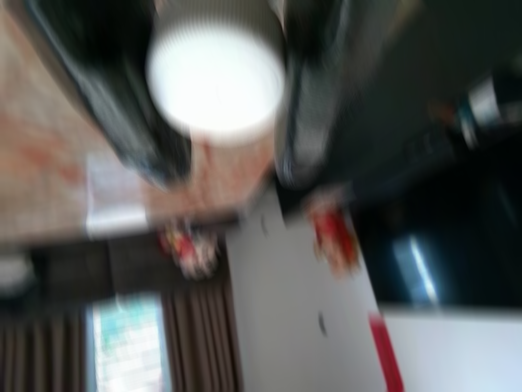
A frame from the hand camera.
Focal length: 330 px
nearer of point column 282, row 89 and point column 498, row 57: Point column 282, row 89.
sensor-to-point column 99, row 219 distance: 0.782 metres.
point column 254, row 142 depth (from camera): 0.548 metres.
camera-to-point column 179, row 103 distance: 0.067 metres.
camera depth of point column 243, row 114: 0.070 metres.
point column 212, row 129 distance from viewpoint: 0.073 metres.
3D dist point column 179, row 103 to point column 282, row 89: 0.021 metres.
